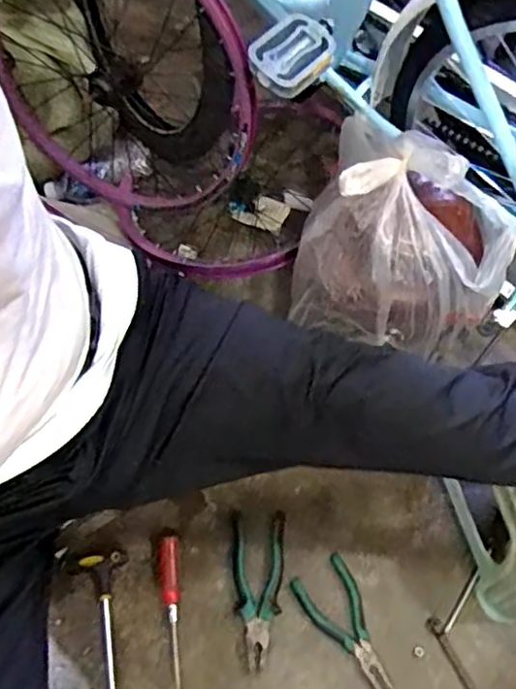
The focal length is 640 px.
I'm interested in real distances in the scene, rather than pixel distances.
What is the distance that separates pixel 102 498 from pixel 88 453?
6.5 cm

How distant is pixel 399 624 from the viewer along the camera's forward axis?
0.840m

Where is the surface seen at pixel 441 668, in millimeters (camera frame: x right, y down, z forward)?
(236, 414, 817)

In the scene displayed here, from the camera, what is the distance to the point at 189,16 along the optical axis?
126.5 cm

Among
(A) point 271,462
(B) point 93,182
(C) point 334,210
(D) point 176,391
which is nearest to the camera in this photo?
(D) point 176,391

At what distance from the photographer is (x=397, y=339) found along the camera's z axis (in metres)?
0.757

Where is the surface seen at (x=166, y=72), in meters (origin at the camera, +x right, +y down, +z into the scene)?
(-0.175, -0.524, 1.235)

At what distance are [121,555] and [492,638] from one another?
495mm

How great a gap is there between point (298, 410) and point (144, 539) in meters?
0.379

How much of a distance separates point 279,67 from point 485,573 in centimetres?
66.8

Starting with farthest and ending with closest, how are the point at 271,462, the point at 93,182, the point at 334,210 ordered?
the point at 93,182 → the point at 334,210 → the point at 271,462

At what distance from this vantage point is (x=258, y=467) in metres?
0.669

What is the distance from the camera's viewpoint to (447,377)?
617mm

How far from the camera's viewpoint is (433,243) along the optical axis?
700 millimetres

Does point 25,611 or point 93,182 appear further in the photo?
point 93,182

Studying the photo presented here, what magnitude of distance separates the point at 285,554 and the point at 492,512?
12.66 inches

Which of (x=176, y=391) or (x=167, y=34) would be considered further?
(x=167, y=34)

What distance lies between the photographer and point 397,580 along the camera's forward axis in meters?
0.861

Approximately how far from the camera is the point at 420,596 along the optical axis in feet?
2.792

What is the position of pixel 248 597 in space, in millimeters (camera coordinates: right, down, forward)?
(-11, 327, 842)

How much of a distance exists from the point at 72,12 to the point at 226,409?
801 mm

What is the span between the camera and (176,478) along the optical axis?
24.80 inches

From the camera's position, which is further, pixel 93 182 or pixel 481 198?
pixel 93 182
